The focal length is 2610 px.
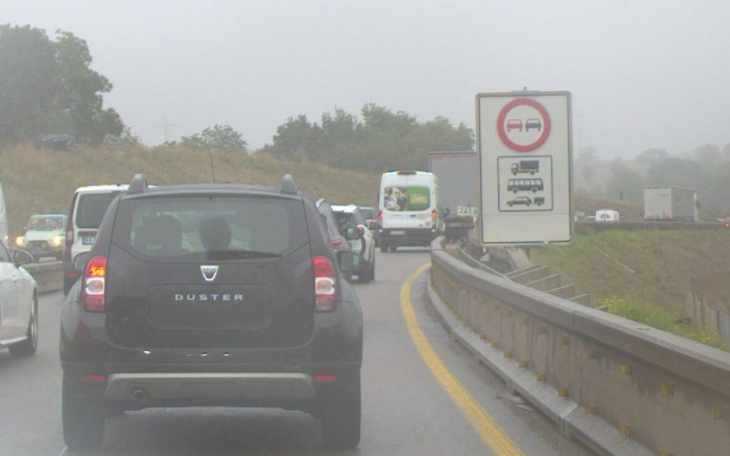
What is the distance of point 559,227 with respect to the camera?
34.4 meters

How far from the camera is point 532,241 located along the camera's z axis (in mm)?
34438

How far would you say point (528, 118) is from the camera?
34414 millimetres

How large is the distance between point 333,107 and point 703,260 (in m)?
5.24

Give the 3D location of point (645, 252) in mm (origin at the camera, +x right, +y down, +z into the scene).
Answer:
(3670, 320, 34332)

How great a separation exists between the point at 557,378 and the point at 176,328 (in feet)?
14.1

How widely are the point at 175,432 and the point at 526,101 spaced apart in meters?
20.0

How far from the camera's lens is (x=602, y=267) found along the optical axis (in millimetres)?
34426

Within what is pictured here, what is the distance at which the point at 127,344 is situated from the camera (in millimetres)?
14917

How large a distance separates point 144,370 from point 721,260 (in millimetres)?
20173

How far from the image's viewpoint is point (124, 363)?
14.9m

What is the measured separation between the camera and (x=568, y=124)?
3444 centimetres

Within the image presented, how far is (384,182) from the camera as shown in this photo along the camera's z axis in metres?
34.6

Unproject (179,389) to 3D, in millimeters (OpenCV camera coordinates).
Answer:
(-1057, 915, 14884)

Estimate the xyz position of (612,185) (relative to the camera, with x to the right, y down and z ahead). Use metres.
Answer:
(3.23, -0.55, 34.37)

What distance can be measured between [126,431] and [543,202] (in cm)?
1976

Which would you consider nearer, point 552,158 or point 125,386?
point 125,386

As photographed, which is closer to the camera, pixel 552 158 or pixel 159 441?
pixel 159 441

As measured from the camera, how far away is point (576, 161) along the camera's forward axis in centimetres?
3442

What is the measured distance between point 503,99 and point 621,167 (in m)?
1.78
